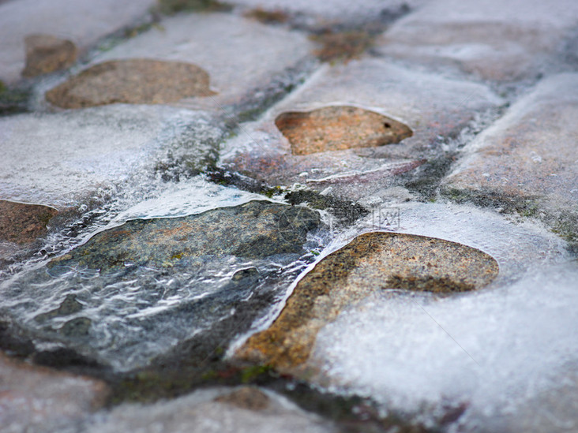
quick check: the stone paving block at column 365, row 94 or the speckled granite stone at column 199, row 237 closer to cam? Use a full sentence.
For the stone paving block at column 365, row 94 versus the speckled granite stone at column 199, row 237, closer to the camera is the speckled granite stone.

